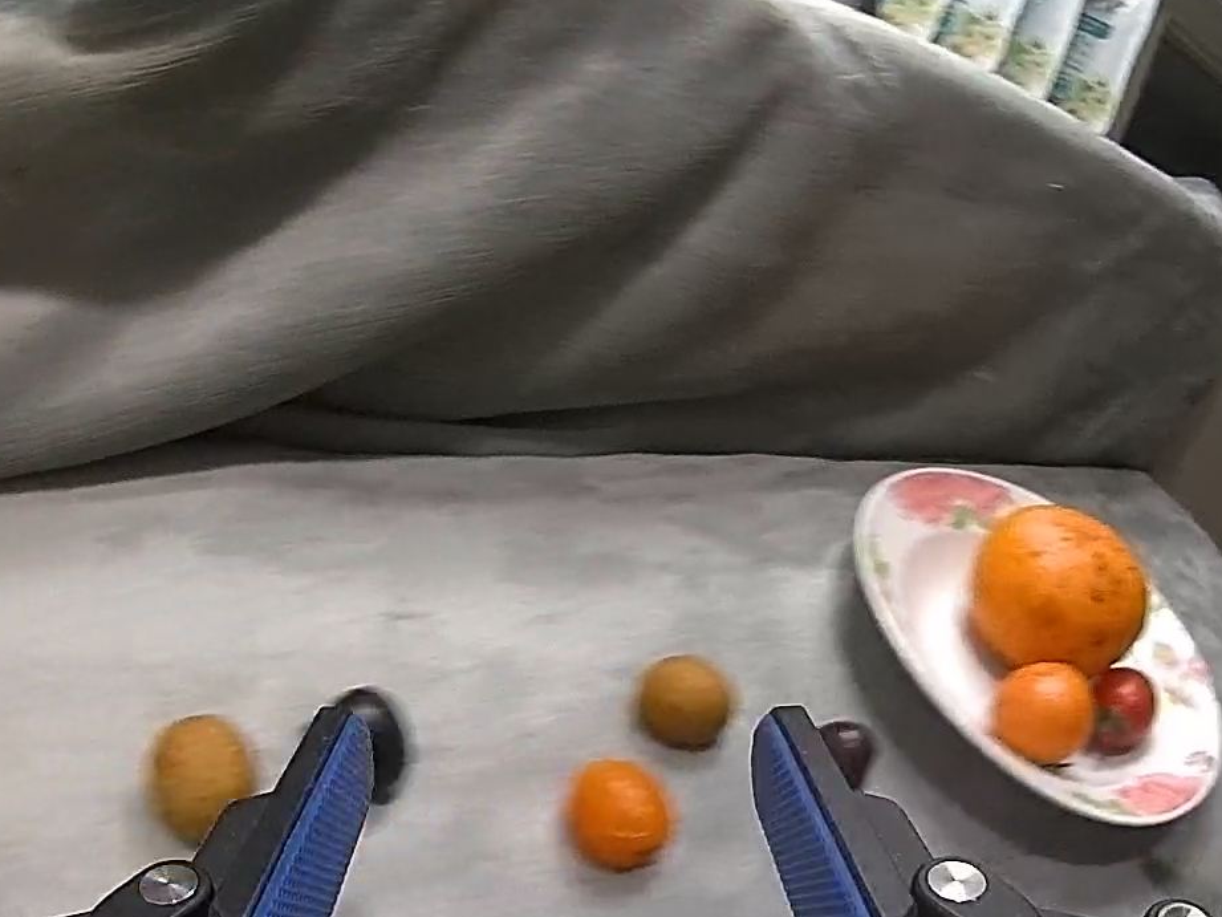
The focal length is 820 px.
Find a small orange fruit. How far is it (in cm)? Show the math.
Position in the image: (616, 814)
Endpoints: (563, 811), (674, 821)
Size in the image = sqrt((674 - 563)^2 + (821 - 811)^2) = 111 px
Real size ≈ 2.7 cm
Depth = focal length * real size / size in the image = 820 * 2.7 / 111 = 19.9 cm
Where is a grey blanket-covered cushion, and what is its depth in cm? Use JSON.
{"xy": [447, 163], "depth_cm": 24.0}
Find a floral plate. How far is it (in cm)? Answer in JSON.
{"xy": [885, 562], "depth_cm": 27.9}
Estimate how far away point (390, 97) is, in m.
0.226
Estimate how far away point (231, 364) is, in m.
0.241
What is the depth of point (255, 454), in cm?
27.5
